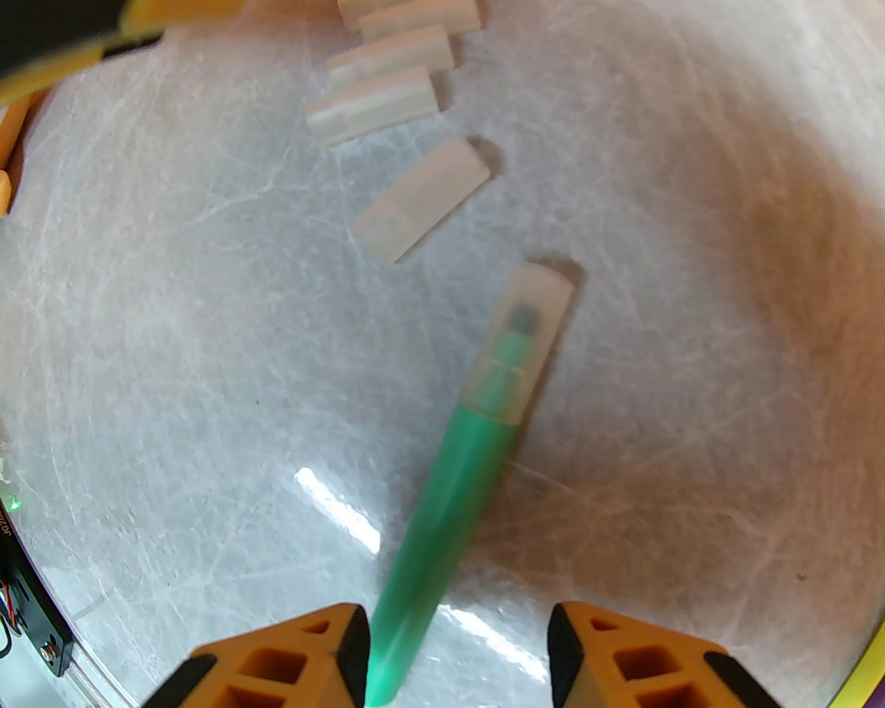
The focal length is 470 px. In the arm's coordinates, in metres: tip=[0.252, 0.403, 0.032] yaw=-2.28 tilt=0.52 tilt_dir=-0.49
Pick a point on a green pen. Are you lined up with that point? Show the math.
Green pen: pixel (442, 499)
Where the gripper would land: (468, 567)
Offset right in the picture ~ -0.005 m
Offset up in the picture ~ 0.022 m
Picture right, in the arm's axes = (cos(yaw), sin(yaw)) = (cos(-2.28), sin(-2.28)) = (-0.651, -0.759)
Picture up, in the arm's axes = (-sin(yaw), cos(yaw)) = (0.759, -0.651)
Move = offset right * picture right + offset up * picture up = -0.005 * (-0.651, -0.759) + 0.022 * (0.759, -0.651) = (0.020, -0.011) m
Target = tip + move = (0.252, 0.403) + (0.020, -0.011) = (0.272, 0.392) m
Length of the move = sqrt(0.020**2 + (-0.011)**2) = 0.023 m
Lined up (within 0.02 m)? 0.023 >= 0.02, so no
